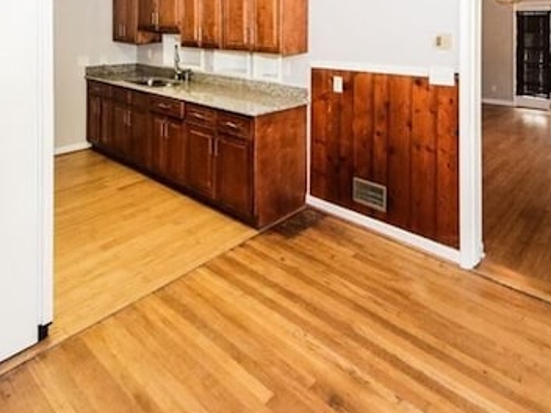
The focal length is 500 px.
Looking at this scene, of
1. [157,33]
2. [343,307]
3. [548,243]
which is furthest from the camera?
[157,33]

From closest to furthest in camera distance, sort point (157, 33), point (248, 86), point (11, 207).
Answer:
1. point (11, 207)
2. point (248, 86)
3. point (157, 33)

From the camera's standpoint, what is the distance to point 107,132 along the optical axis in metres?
5.89

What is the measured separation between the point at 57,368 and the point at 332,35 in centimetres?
291

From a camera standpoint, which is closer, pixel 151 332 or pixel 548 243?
pixel 151 332

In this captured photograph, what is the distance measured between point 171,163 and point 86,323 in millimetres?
2272

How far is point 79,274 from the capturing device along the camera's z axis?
3.28 metres

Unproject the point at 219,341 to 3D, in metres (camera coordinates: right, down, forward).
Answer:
(-0.27, 0.66, 2.58)

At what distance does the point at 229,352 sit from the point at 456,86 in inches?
82.9

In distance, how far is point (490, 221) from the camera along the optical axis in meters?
4.04

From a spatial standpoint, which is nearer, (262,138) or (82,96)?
(262,138)

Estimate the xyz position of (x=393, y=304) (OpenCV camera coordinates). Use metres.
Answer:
(0.68, 0.55, 2.89)

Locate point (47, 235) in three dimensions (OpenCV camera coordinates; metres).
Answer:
(-1.09, 0.13, 2.53)

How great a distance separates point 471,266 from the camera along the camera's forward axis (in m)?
3.27

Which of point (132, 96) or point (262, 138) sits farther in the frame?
point (132, 96)

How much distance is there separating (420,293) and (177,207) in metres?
2.31

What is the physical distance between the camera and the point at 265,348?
2522mm

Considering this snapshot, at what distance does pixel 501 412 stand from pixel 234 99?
3145 mm

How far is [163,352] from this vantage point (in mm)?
2505

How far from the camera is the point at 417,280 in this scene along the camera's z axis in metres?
3.15

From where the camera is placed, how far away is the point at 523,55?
9.73 meters

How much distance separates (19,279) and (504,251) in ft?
9.82

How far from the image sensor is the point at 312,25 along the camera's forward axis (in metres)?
4.02
